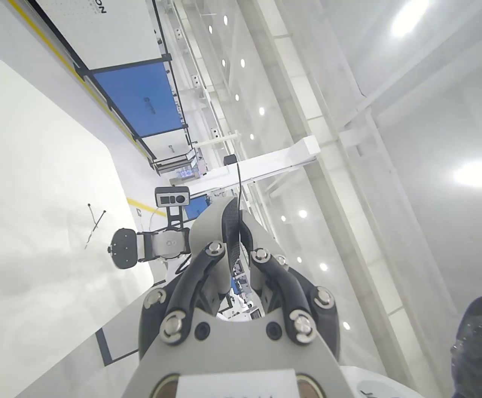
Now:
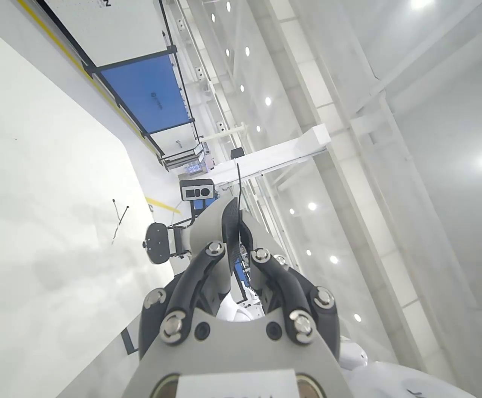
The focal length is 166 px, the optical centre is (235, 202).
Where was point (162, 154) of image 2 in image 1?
[154, 158]
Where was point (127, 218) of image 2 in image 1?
[103, 223]
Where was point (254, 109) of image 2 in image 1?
[248, 117]
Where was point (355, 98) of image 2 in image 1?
[343, 112]
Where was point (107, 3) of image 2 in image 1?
[103, 10]
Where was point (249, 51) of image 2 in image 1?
[244, 63]
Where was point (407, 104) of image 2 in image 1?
[390, 120]
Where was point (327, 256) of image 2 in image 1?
[317, 263]
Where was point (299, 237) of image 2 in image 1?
[290, 244]
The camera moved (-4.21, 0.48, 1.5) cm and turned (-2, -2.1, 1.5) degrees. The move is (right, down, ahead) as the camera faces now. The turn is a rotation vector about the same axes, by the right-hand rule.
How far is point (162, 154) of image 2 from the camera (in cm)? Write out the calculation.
Same point in image 1: (154, 158)
Lens distortion: small
With the camera's turn undone = (154, 158) rotated by (2, 2.1, -1.5) degrees = (159, 155)
Parallax in x = 159 - 162 = -3 px, too small to triangulate
Estimated depth ≈ 298.2 cm
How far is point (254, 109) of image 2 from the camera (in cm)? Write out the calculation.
Same point in image 1: (248, 117)
Lens distortion: small
With the camera's turn undone = (248, 117) rotated by (2, 2.1, -1.5) degrees = (252, 109)
Parallax in x = 252 - 254 = -2 px, too small to triangulate
Estimated depth ≈ 442.1 cm
